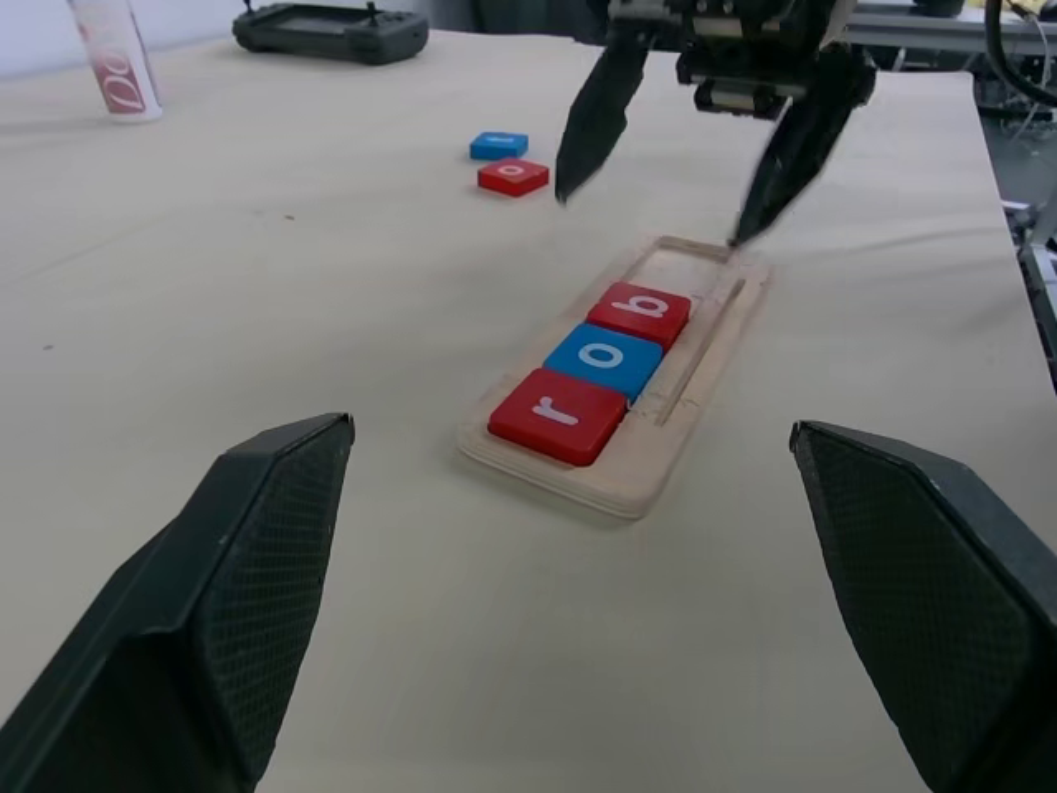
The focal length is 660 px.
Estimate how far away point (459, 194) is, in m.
0.375
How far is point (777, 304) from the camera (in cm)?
27.2
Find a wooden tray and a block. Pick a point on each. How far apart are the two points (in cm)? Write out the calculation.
Wooden tray: at (724, 284), depth ~ 27.7 cm
Block: at (564, 417), depth ~ 19.3 cm
Difference across the image ~ 9.1 cm
Depth difference = 27.7 - 19.3 = 8.4 cm
Total distance = sqrt(difference across the image**2 + depth difference**2) = sqrt(9.1**2 + 8.4**2) = 12.4 cm
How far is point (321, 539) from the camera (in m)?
0.090
